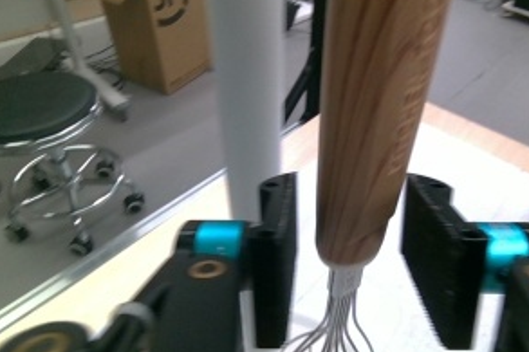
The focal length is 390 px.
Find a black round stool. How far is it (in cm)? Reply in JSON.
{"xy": [22, 118], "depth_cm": 92.7}
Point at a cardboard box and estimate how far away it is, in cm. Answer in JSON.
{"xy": [157, 20], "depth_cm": 164.8}
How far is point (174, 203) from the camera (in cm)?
137.8
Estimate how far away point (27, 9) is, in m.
1.57
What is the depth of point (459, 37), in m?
2.93
